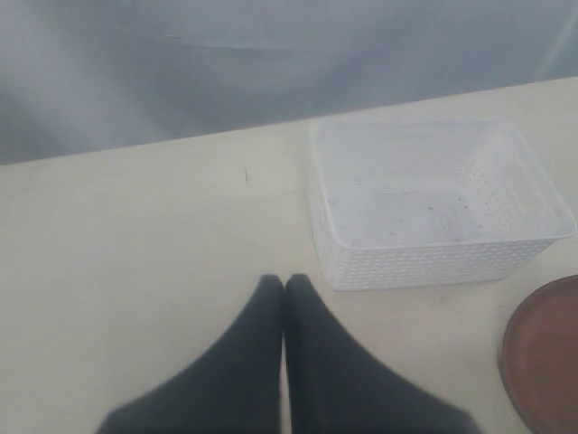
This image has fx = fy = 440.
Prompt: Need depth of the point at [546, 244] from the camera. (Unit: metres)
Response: Approx. 0.381 m

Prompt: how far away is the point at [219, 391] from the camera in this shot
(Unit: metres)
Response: Approx. 0.063 m

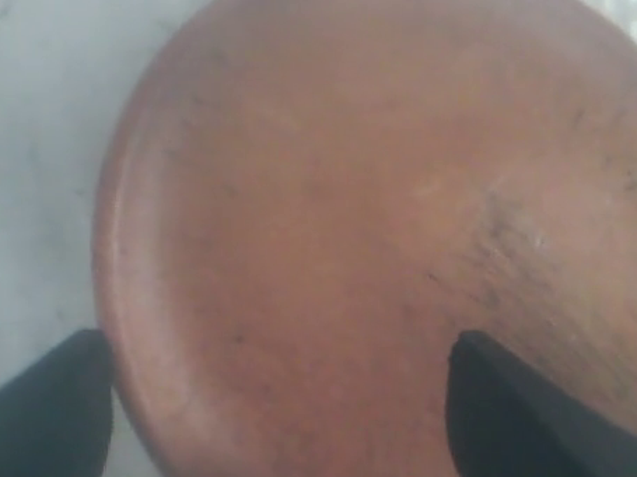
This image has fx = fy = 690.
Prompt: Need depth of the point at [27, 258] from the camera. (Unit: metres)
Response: Approx. 0.149 m

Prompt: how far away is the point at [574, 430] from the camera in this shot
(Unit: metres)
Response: Approx. 0.087 m

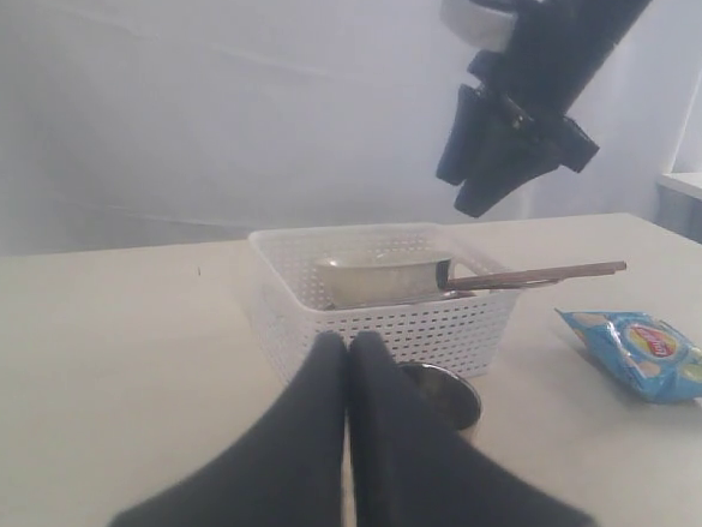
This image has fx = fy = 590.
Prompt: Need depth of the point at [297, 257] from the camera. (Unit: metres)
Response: Approx. 0.605 m

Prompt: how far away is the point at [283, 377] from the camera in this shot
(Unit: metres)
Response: Approx. 0.496 m

